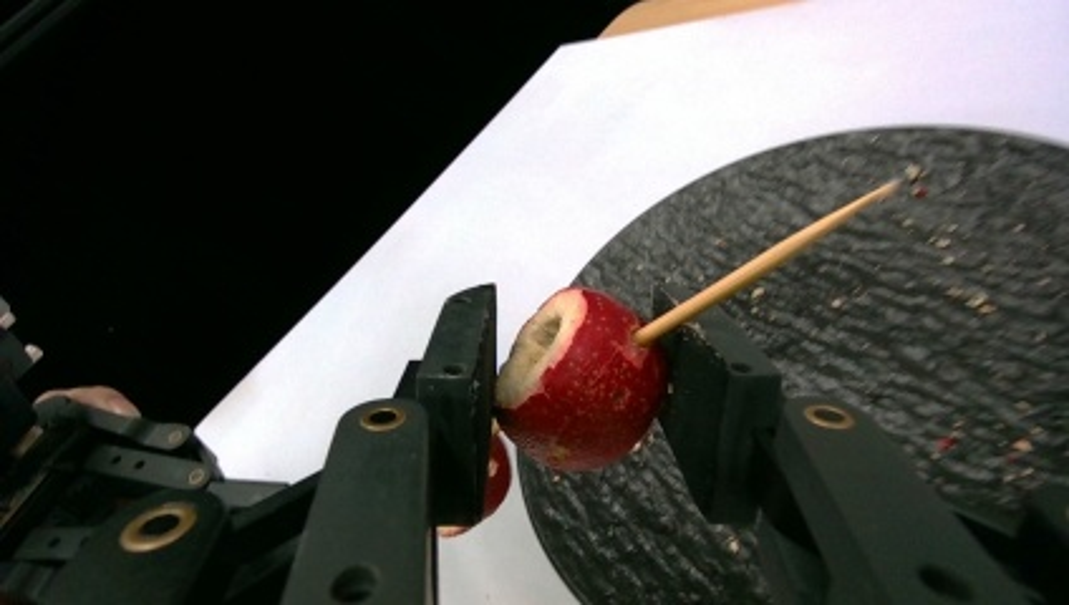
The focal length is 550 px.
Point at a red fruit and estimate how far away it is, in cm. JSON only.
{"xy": [581, 381], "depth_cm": 8.4}
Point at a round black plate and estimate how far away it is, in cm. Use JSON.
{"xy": [906, 321], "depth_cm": 17.3}
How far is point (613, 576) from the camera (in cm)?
16.8
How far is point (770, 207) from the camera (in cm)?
23.1
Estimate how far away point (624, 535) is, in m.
0.18
